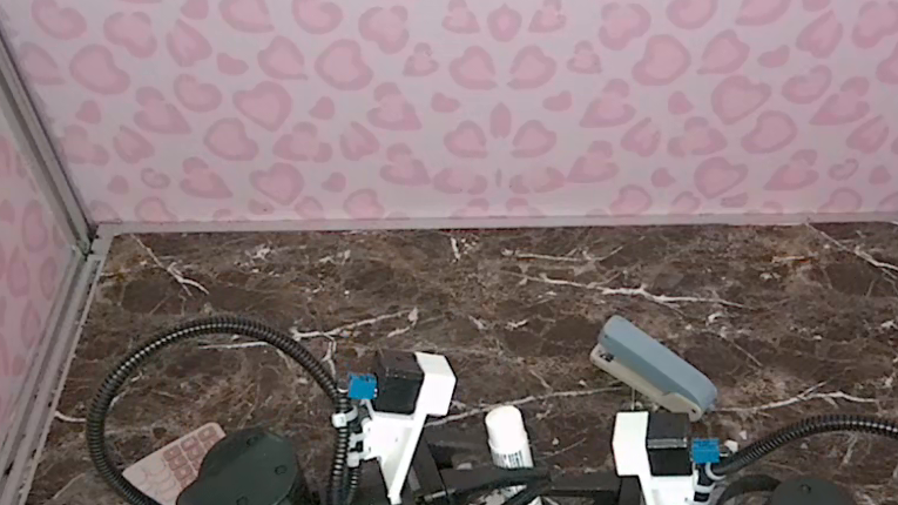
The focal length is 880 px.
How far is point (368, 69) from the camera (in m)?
1.083
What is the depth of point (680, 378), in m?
1.012
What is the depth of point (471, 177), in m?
1.213
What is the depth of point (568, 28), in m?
1.044
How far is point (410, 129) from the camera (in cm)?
114.9
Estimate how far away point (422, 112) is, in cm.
113.1
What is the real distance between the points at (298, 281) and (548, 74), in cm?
42.2
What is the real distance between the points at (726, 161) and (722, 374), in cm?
31.0
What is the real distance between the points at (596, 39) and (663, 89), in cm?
11.6
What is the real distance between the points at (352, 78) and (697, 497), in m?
0.721
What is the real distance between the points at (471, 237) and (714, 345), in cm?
35.7
